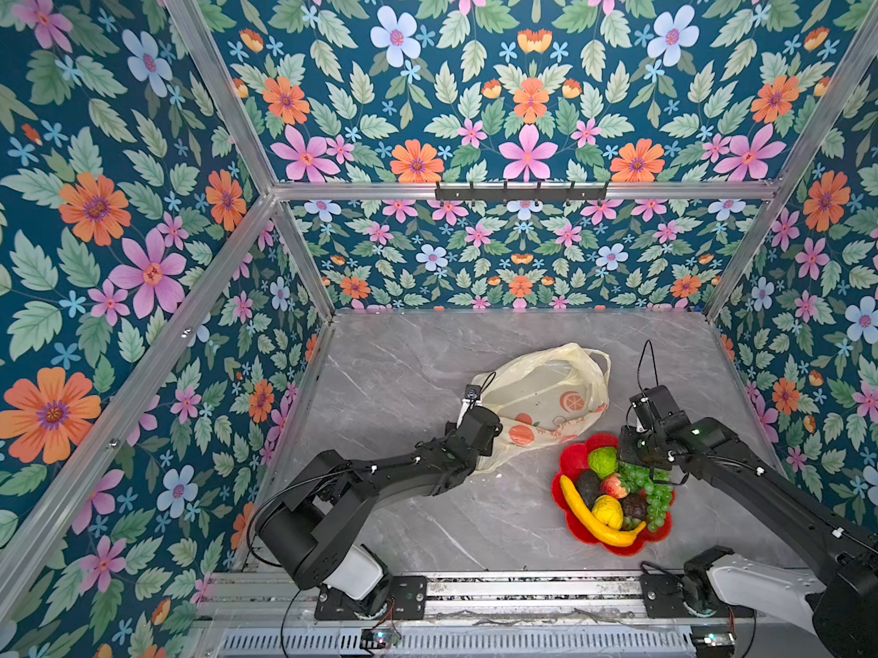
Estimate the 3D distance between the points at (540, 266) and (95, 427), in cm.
96.1
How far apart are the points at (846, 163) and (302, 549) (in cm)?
113.4
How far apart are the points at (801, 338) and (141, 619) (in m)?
1.357
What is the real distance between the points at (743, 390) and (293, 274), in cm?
127.6
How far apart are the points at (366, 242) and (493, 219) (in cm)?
34.6
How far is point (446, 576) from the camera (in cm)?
78.7
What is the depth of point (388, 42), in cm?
73.3
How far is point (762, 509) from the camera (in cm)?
50.2
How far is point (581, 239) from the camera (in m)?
1.085
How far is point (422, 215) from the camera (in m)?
1.020
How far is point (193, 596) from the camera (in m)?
0.741
